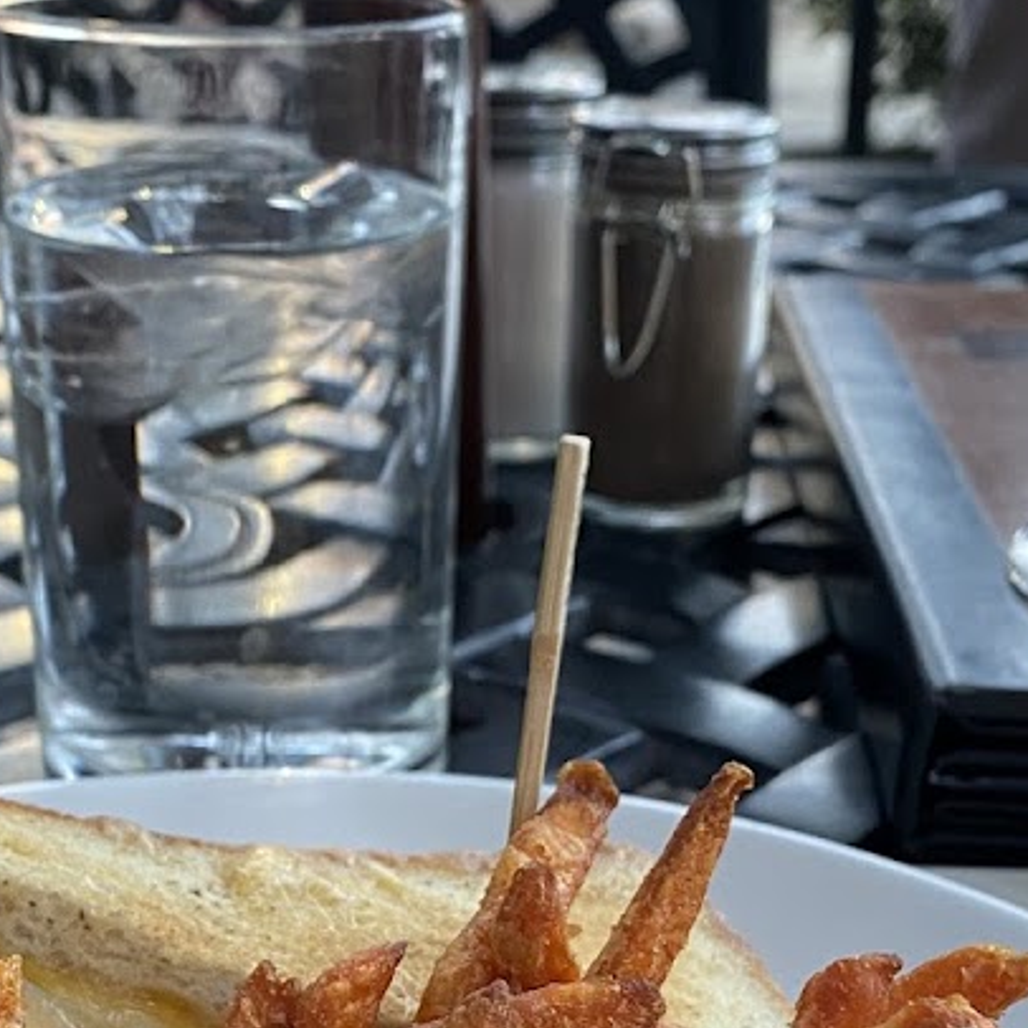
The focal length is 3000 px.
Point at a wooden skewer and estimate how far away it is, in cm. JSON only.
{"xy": [548, 626], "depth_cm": 35.2}
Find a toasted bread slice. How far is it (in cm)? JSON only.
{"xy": [216, 910], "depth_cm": 36.6}
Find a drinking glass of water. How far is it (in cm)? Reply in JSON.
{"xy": [231, 363], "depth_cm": 45.6}
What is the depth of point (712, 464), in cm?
55.8
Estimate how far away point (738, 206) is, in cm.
53.4
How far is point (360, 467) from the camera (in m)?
0.466
